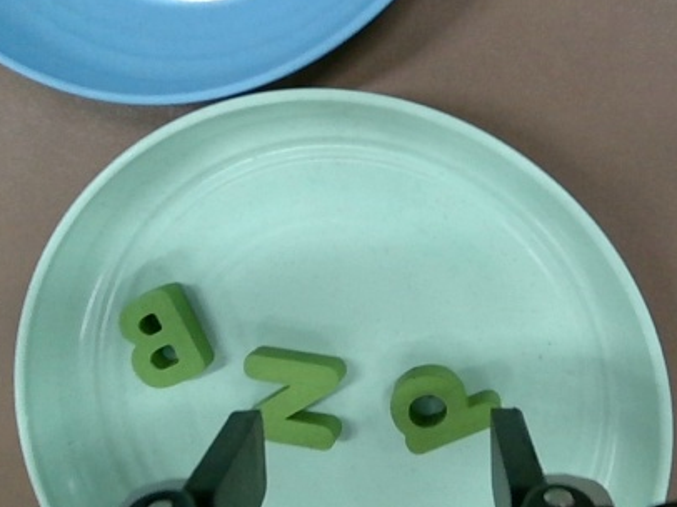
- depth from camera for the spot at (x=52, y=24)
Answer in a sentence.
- Along the camera's viewing axis, the spot at (x=52, y=24) is 20.6 centimeters out.
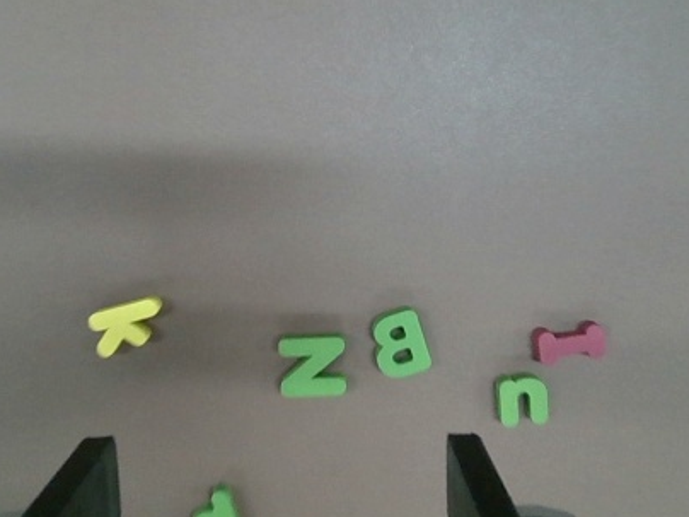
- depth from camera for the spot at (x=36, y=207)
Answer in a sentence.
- Along the camera's viewing axis, the spot at (x=36, y=207) is 30.3 centimeters out.
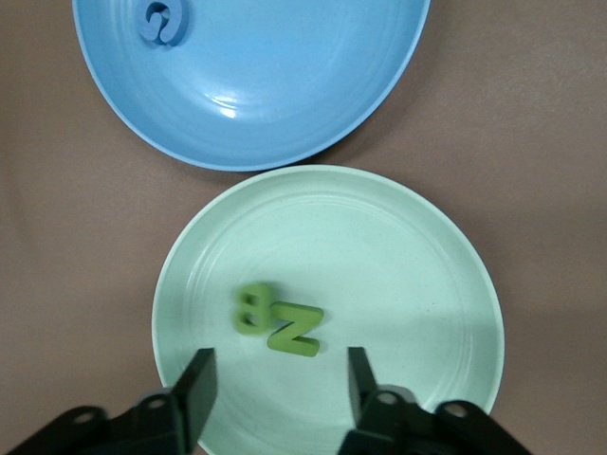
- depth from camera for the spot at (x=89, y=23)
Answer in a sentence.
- Along the camera's viewing axis, the spot at (x=89, y=23) is 21.4 centimeters out.
